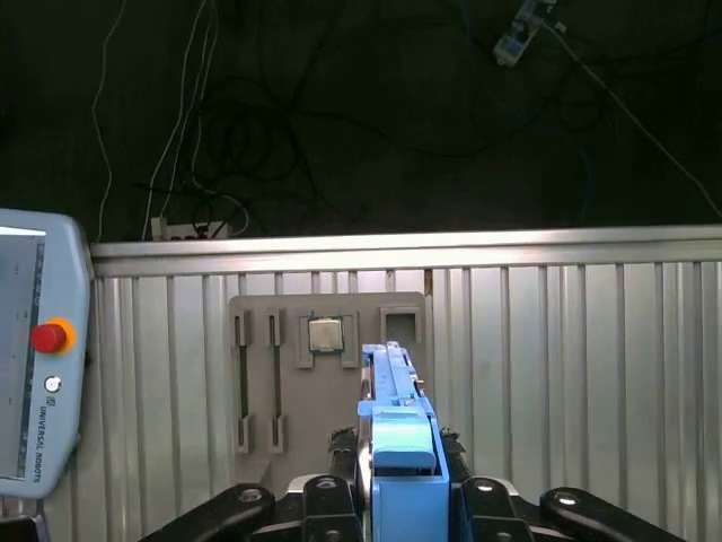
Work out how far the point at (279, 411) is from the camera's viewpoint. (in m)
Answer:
0.468 m
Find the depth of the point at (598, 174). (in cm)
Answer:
126.8 cm
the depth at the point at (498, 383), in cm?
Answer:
46.8 cm
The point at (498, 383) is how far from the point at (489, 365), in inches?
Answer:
0.8 in
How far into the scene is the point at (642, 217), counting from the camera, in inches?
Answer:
49.8 in
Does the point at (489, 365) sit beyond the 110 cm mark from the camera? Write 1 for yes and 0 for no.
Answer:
0
